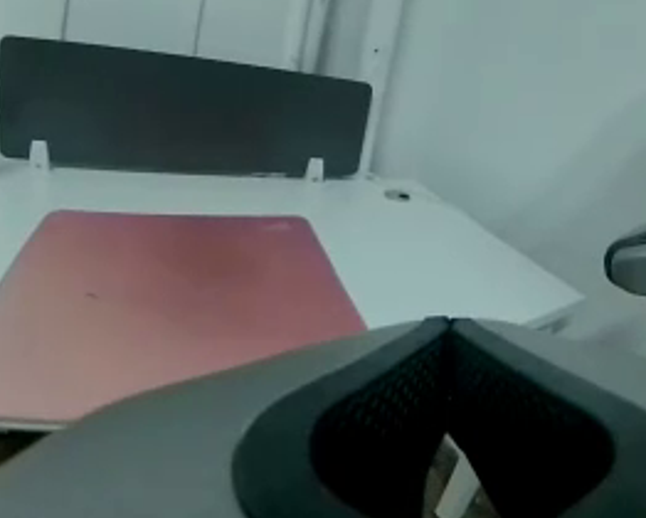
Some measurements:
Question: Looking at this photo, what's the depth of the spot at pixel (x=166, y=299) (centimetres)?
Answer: ~47.6 centimetres.

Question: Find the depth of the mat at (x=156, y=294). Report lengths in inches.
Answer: ~19.0 inches.

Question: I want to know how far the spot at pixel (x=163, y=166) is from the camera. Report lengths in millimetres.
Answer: ~792 millimetres.

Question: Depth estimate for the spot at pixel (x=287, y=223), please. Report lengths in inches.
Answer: ~27.3 inches.

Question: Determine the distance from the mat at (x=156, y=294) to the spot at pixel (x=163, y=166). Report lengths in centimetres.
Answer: ~41.0 centimetres.

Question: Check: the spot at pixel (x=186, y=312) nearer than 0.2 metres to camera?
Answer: No.

